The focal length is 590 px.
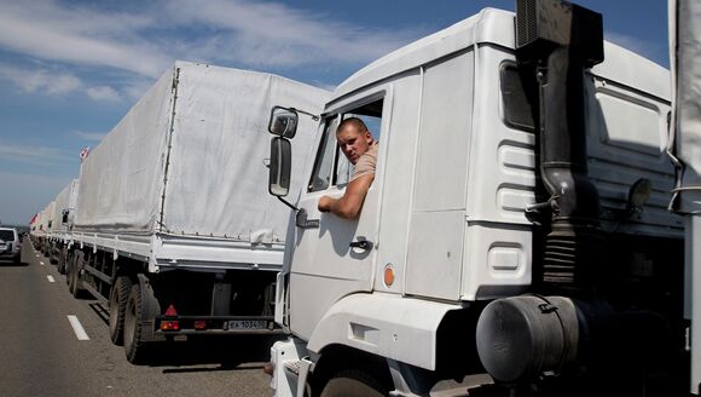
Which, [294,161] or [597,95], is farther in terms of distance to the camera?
[294,161]

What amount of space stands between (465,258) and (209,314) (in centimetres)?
521

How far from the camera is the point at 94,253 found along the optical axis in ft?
38.2

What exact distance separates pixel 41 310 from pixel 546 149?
11.9 metres

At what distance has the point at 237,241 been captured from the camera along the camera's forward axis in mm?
7363

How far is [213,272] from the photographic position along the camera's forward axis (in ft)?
23.3

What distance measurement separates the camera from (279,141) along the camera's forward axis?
3.81 m

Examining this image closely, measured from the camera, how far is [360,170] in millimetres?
3387

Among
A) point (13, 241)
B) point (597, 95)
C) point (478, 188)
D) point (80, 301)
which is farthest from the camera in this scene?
point (13, 241)

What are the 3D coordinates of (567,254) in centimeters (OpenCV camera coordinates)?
(92, 24, 253)

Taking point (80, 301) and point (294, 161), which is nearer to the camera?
point (294, 161)

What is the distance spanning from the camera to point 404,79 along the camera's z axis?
3195mm

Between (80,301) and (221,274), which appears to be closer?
(221,274)

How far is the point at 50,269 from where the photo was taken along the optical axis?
24.9 meters

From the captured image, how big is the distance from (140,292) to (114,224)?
3235mm

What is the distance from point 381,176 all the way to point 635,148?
54.6 inches

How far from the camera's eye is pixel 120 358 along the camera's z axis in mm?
7584

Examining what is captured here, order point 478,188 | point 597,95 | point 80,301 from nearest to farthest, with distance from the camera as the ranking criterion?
point 478,188
point 597,95
point 80,301

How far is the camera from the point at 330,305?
3457 mm

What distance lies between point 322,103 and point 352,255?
4905mm

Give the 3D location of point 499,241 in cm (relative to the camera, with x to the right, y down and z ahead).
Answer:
(66, 19, 261)

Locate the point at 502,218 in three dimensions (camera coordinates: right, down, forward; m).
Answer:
(0.67, 0.09, 2.63)

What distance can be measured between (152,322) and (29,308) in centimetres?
708
